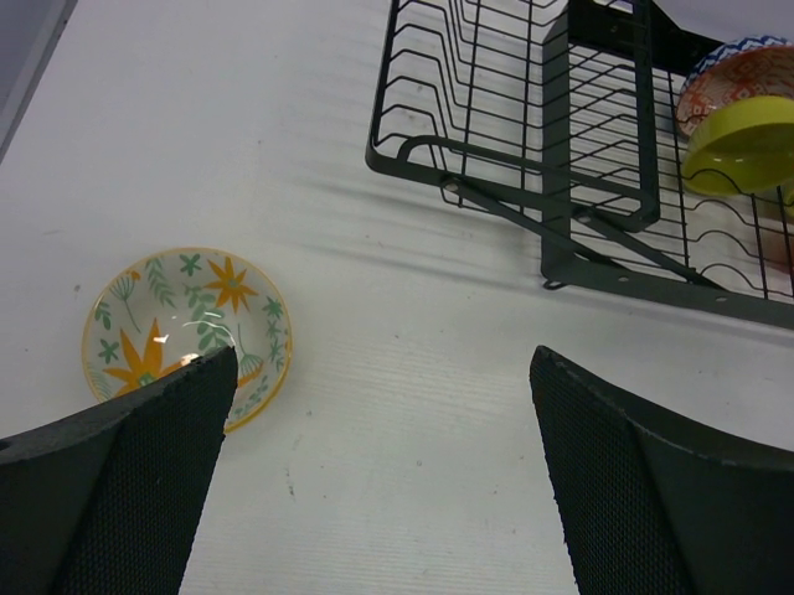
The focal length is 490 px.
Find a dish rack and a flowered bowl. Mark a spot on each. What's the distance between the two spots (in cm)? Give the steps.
Dish rack: pixel (530, 108), depth ≈ 48.8 cm
Flowered bowl: pixel (186, 303), depth ≈ 33.8 cm
Difference in the image plane ≈ 34.3 cm
Depth difference = 48.8 − 33.8 = 15.0 cm
Straight-line distance = √(difference in the image plane² + depth difference²) = √(34.3² + 15.0²) = 37.4 cm
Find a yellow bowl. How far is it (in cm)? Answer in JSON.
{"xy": [740, 154], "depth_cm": 47.7}
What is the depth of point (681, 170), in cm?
48.0
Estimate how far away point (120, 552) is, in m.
0.091
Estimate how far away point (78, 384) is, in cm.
33.4
